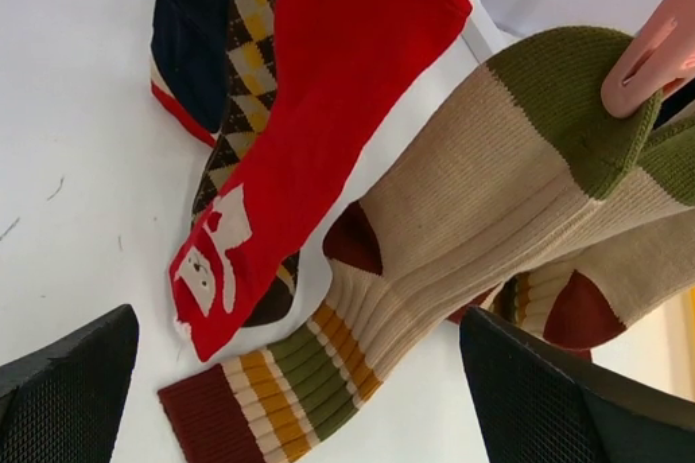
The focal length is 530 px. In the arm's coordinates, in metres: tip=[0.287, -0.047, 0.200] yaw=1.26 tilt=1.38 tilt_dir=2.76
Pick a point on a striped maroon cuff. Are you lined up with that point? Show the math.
Striped maroon cuff: pixel (225, 462)
Spot straight below the gripper: (198, 431)
Error right in the picture ~ 0.017 m
Error up in the picture ~ -0.016 m
Picture right, in the arm's axes = (cos(yaw), sin(yaw)) = (cos(1.26), sin(1.26)) = (0.306, 0.952)
Picture up, in the arm's axes = (-sin(yaw), cos(yaw)) = (-0.952, 0.306)
Move = error right * picture right + error up * picture up = 0.017 * (0.306, 0.952) + (-0.016) * (-0.952, 0.306) = (0.020, 0.011) m
New position = tip + move = (0.287, -0.047) + (0.020, 0.011) = (0.307, -0.036) m
Length of the move = sqrt(0.020**2 + 0.011**2) = 0.023 m
Lined up (within 0.02 m)? 0.023 >= 0.02, so no
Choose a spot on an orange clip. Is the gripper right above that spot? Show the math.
Orange clip: pixel (675, 46)
Spot straight below the gripper: (198, 431)
Error right in the picture ~ 0.072 m
Error up in the picture ~ 0.051 m
Picture right, in the arm's axes = (cos(yaw), sin(yaw)) = (cos(1.26), sin(1.26)) = (0.306, 0.952)
Picture up, in the arm's axes = (-sin(yaw), cos(yaw)) = (-0.952, 0.306)
Move = error right * picture right + error up * picture up = 0.072 * (0.306, 0.952) + 0.051 * (-0.952, 0.306) = (-0.027, 0.084) m
New position = tip + move = (0.287, -0.047) + (-0.027, 0.084) = (0.260, 0.037) m
Length of the move = sqrt((-0.027)**2 + 0.084**2) = 0.088 m
Lined up (within 0.02 m)? 0.088 >= 0.02, so no
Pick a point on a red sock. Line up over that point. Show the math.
Red sock: pixel (360, 28)
Spot straight below the gripper: (198, 431)
Error right in the picture ~ 0.013 m
Error up in the picture ~ 0.096 m
Picture right, in the arm's axes = (cos(yaw), sin(yaw)) = (cos(1.26), sin(1.26)) = (0.306, 0.952)
Picture up, in the arm's axes = (-sin(yaw), cos(yaw)) = (-0.952, 0.306)
Move = error right * picture right + error up * picture up = 0.013 * (0.306, 0.952) + 0.096 * (-0.952, 0.306) = (-0.087, 0.042) m
New position = tip + move = (0.287, -0.047) + (-0.087, 0.042) = (0.200, -0.005) m
Length of the move = sqrt((-0.087)**2 + 0.042**2) = 0.097 m
Already lined up (within 0.02 m)? 0.097 >= 0.02, so no
